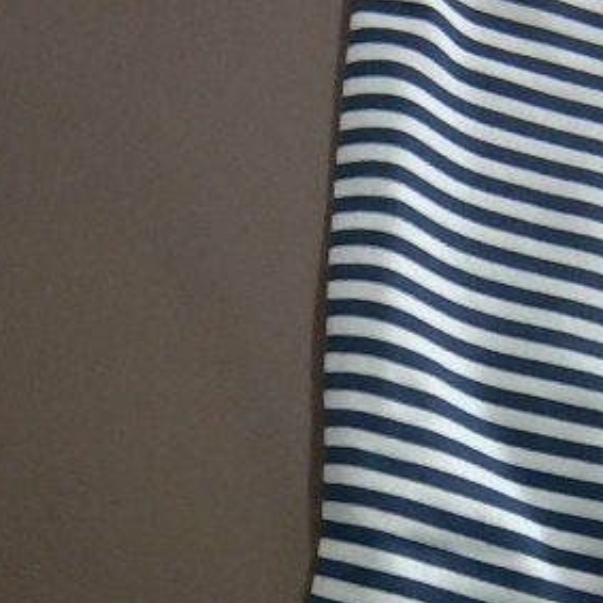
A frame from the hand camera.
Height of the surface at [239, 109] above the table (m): 0.000
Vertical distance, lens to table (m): 0.174
